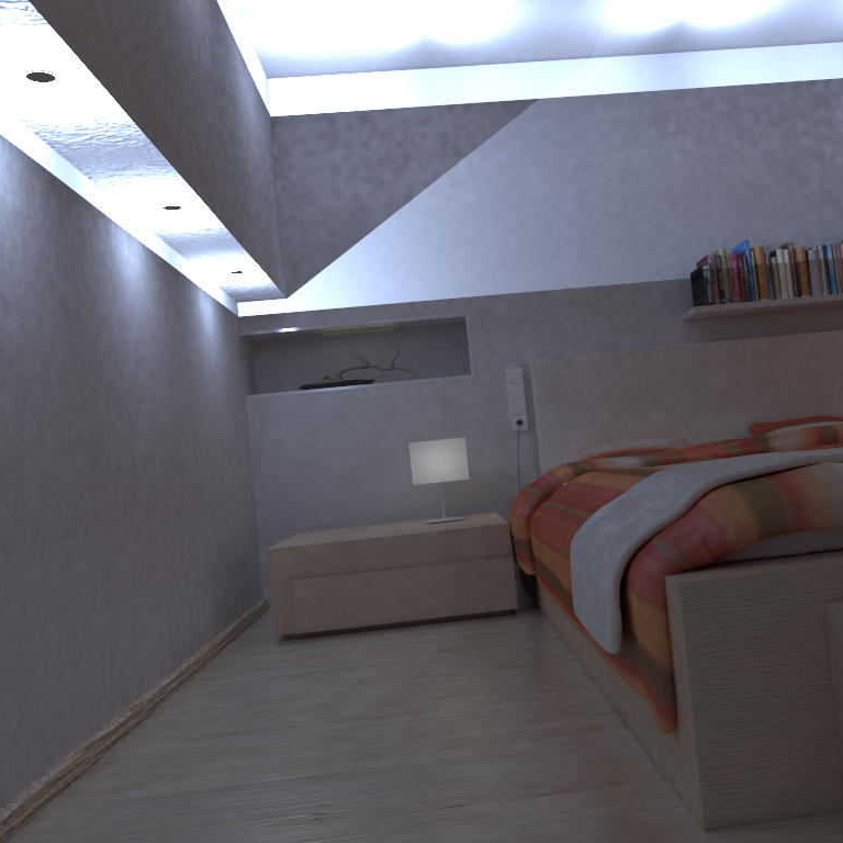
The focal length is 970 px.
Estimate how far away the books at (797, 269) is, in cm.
447.5
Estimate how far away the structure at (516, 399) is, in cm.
444.9
